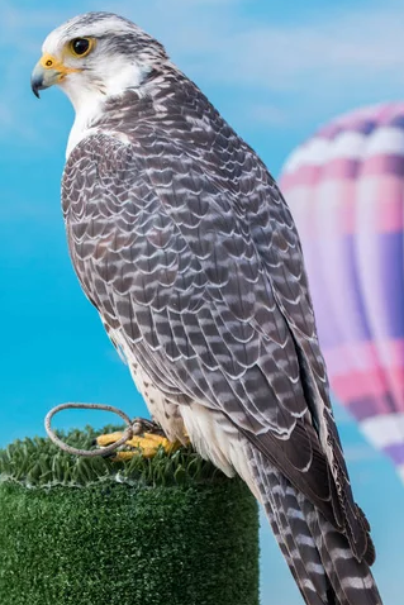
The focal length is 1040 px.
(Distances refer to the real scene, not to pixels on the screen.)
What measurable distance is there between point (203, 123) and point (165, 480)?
1.02 meters

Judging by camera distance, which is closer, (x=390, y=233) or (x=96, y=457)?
(x=96, y=457)

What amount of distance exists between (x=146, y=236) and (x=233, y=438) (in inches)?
22.5

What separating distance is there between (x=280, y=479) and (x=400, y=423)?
233 inches

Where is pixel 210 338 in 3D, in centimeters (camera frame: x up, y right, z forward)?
(-9, 2, 258)

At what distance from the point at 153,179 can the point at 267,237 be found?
0.35 meters

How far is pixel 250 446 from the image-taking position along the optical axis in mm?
2503

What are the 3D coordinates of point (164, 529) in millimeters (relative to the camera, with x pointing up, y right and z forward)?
(-589, -99, 2689)

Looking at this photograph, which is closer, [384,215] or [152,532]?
[152,532]

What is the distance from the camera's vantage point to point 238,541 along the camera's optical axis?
2.85m

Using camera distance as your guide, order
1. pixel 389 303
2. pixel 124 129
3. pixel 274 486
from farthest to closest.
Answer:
pixel 389 303, pixel 124 129, pixel 274 486

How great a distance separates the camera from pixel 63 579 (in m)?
2.70

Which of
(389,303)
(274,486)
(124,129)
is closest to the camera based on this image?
(274,486)

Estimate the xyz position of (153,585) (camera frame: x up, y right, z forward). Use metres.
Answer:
(-0.73, -0.12, 2.67)

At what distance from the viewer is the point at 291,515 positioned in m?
2.42

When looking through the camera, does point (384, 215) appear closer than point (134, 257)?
No

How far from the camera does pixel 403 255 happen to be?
7859mm

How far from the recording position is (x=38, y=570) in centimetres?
274

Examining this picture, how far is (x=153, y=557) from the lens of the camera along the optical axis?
2.68 m

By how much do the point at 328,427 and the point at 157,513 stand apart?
1.64 ft

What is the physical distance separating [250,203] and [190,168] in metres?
0.19

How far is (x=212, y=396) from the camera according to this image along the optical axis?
2.53 m

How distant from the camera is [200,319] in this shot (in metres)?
2.59
